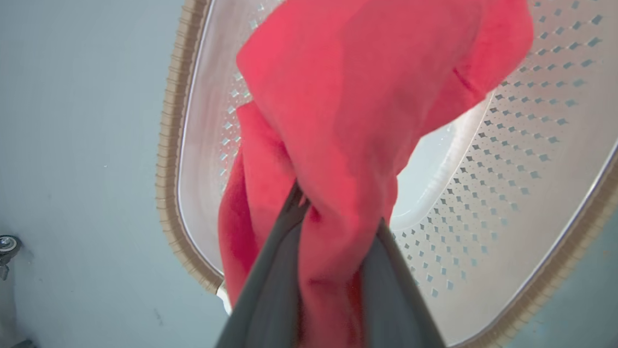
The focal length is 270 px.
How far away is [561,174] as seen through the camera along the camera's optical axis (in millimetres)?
172

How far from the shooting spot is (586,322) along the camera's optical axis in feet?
0.97

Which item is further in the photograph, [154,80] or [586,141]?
[154,80]

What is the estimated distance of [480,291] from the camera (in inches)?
7.86

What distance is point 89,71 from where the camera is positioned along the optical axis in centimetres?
35.8

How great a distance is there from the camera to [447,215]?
26.5 centimetres

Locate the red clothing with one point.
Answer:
[356,80]

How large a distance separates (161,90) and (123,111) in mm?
70

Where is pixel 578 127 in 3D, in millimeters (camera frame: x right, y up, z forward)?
(187, 32, 168)

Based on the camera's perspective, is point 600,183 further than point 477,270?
No

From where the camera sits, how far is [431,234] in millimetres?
271

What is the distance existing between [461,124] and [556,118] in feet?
0.26

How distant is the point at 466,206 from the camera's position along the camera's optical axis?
250 millimetres

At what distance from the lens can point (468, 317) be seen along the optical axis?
0.19 metres

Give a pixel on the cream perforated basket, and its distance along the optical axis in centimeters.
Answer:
[547, 135], 19.1 centimeters

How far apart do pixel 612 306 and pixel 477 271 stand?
24.6cm

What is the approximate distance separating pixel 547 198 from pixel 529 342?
268 mm

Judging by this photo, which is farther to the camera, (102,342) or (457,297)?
(102,342)

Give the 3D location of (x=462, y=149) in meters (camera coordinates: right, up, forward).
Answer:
(0.159, 0.025, 0.266)
